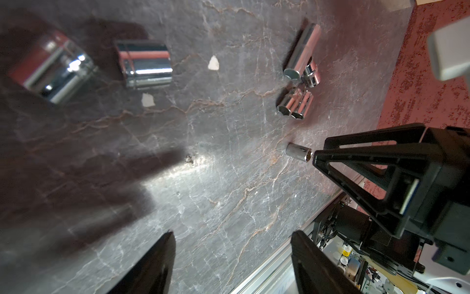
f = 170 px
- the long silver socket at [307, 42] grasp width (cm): 1.7
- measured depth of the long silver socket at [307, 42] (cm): 15.2
